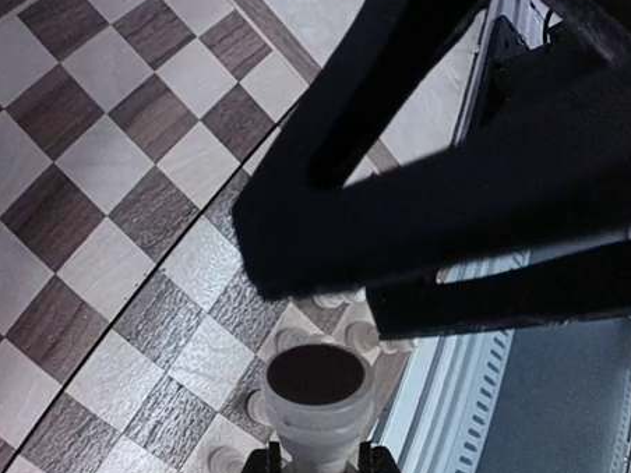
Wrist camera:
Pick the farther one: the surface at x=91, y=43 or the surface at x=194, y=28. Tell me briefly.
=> I'd go with the surface at x=194, y=28.
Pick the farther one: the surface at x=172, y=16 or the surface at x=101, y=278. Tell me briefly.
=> I'd go with the surface at x=172, y=16.
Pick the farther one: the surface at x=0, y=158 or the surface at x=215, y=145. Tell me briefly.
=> I'd go with the surface at x=215, y=145.
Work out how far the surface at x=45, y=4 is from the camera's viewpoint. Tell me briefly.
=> Close to 0.171 meters.
